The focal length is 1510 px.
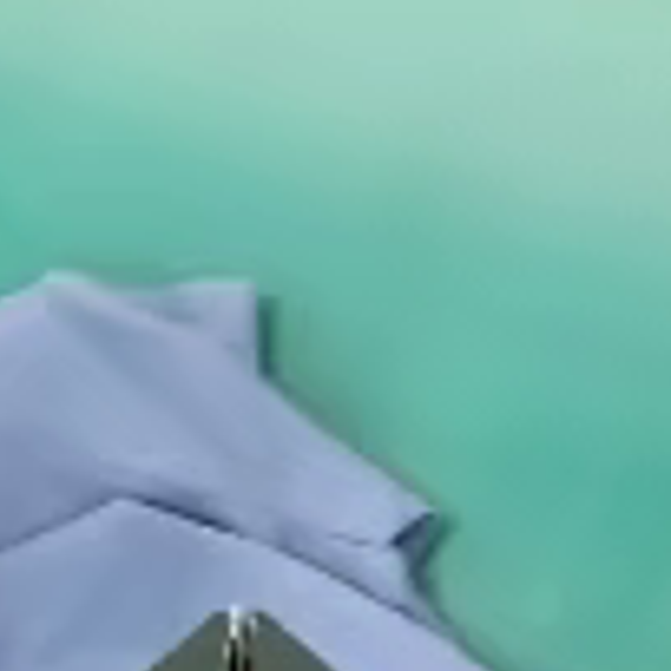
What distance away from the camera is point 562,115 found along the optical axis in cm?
65.0

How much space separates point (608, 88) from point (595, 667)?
0.809 feet

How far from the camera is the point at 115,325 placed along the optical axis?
0.63 metres

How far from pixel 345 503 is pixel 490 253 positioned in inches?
4.79

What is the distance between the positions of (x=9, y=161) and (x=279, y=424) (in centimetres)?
20.0

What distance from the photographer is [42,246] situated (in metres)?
0.68

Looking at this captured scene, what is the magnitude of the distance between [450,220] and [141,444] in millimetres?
158

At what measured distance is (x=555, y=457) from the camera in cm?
58.1

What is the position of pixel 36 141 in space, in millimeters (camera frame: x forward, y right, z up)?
(704, -140, 92)

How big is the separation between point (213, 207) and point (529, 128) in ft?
0.45

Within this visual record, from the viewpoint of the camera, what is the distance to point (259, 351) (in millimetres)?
628

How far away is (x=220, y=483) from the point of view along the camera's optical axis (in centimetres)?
60.0

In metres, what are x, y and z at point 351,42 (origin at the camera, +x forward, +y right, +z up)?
(0.691, 0.007, 0.131)

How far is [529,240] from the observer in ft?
2.06

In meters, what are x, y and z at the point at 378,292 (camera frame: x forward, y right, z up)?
(0.630, 0.017, 0.017)

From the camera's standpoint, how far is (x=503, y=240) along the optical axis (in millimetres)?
629

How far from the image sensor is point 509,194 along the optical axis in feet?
2.10

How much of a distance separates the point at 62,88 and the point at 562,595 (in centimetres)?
33.9
